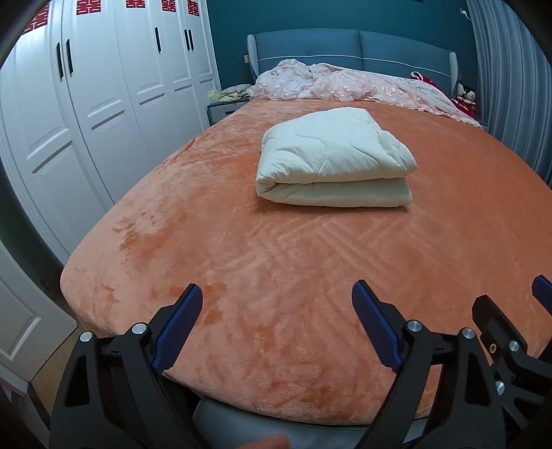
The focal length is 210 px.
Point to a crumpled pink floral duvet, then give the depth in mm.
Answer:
[345, 86], 1131 mm

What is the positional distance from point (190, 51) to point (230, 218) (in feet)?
6.226

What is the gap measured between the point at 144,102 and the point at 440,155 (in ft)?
5.109

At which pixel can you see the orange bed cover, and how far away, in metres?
(242, 263), 0.266 metres

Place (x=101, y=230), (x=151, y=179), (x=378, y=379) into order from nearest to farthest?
(x=378, y=379) < (x=101, y=230) < (x=151, y=179)

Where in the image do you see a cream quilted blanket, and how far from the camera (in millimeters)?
[331,159], 293 millimeters

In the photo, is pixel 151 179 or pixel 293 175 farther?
pixel 151 179

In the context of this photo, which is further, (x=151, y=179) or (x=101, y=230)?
(x=151, y=179)

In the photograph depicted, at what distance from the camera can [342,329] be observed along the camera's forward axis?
186 mm

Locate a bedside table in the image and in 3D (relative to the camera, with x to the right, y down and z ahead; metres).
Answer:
(224, 107), at (-0.464, -1.057, 1.678)

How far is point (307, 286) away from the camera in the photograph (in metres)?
0.232

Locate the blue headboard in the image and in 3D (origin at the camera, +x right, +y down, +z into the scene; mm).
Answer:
(345, 48), at (586, -1477, 1259)

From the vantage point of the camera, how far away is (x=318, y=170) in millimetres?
298

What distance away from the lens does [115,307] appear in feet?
0.683

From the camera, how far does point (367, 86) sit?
1.106m

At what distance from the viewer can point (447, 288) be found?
192mm

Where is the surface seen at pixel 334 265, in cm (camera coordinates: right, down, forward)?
(7.1, 5.0, 24.9)

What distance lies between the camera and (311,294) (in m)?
0.223

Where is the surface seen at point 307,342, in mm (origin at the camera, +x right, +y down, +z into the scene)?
(31, 114, 181)

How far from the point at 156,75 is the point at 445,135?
1742 millimetres

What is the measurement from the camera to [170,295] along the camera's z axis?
8.98 inches

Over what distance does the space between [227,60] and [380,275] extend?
232.1cm
